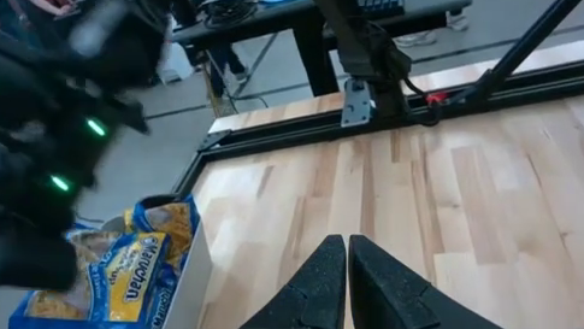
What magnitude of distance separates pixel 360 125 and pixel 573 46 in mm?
410

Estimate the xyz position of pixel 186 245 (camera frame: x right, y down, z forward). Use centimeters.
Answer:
(-12.9, 9.9, 48.0)

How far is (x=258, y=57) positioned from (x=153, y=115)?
107.4 centimetres

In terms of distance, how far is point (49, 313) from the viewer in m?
0.400

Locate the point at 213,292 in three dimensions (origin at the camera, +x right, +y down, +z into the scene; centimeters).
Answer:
(-10.0, 16.3, 49.6)

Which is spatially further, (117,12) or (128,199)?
(128,199)

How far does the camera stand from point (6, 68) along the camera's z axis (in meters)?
0.297

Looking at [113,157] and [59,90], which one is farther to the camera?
[113,157]

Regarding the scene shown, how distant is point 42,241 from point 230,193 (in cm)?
35.9

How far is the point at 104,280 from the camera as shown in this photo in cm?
43.0

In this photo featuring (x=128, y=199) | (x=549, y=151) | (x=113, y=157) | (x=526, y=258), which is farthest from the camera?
(x=113, y=157)

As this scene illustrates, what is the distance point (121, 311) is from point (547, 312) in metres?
0.414

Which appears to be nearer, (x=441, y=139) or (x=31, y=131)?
(x=31, y=131)

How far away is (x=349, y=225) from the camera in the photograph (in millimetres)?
511

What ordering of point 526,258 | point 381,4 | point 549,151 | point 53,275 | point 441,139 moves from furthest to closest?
point 381,4 → point 441,139 → point 549,151 → point 526,258 → point 53,275

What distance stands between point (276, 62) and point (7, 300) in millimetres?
2565

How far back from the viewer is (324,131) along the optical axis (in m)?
0.697

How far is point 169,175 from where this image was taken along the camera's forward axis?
8.522 ft

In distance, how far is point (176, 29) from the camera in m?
1.134

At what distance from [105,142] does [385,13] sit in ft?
2.602

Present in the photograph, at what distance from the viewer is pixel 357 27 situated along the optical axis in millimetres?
550

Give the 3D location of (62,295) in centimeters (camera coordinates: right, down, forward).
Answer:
(-24.1, 13.8, 41.2)

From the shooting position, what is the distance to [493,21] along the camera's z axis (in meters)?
3.008
